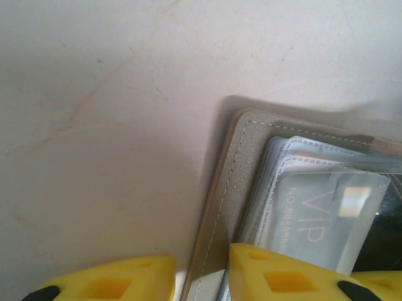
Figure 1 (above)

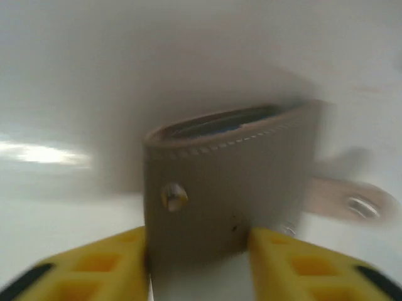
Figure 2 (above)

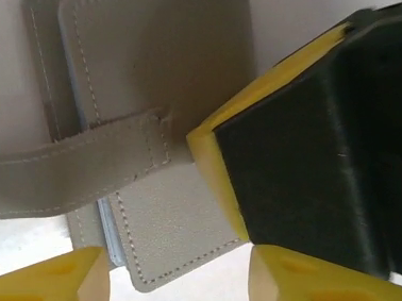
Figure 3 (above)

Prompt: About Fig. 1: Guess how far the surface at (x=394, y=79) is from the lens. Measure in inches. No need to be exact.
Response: 4

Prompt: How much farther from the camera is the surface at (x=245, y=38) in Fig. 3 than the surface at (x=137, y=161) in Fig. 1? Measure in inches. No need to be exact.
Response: 4

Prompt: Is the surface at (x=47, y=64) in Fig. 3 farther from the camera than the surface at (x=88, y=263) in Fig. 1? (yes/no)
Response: Yes

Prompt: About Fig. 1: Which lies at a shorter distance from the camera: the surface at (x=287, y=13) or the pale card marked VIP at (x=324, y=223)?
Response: surface at (x=287, y=13)

